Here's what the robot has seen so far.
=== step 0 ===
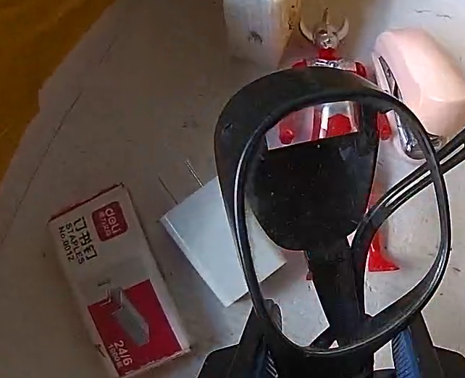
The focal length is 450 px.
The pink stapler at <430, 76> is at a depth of 6.3 inches.
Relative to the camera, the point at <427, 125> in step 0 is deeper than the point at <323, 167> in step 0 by 2.2 inches.
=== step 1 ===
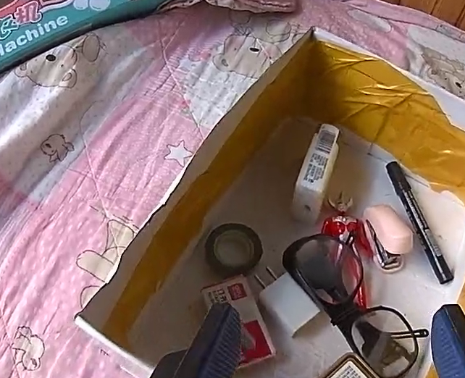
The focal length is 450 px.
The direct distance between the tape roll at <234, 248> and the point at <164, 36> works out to 11.1 inches.
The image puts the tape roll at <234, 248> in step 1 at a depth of 15.0 inches.
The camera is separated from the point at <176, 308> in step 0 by 6.6 inches.
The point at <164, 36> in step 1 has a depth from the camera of 20.3 inches.
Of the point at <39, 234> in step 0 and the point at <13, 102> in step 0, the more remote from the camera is the point at <39, 234> in step 0.
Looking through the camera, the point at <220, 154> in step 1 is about 13.5 inches away.
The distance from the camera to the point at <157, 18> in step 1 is 20.1 inches.
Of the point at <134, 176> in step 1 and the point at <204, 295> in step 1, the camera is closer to the point at <204, 295> in step 1.
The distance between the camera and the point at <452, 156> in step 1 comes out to 15.2 inches.
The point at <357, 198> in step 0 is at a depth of 4.2 inches.
